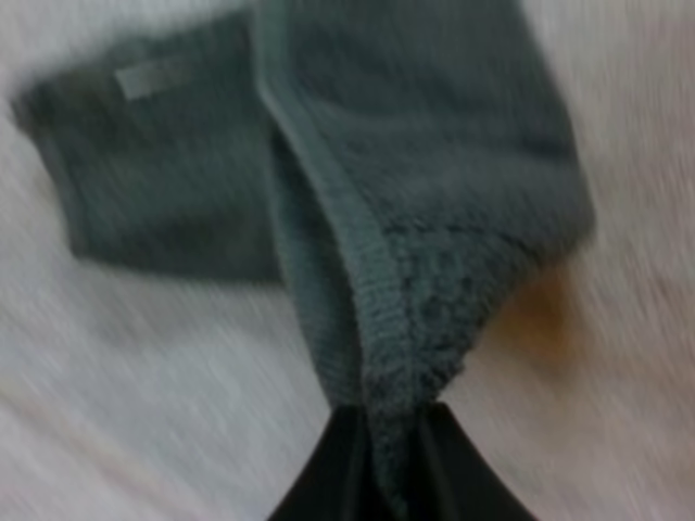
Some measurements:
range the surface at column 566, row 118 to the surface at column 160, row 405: 7.9 in.
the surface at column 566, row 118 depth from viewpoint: 9.8 in.
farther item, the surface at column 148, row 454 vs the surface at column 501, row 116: The surface at column 148, row 454.
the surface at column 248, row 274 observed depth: 10.5 in.
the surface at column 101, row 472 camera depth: 11.3 in.
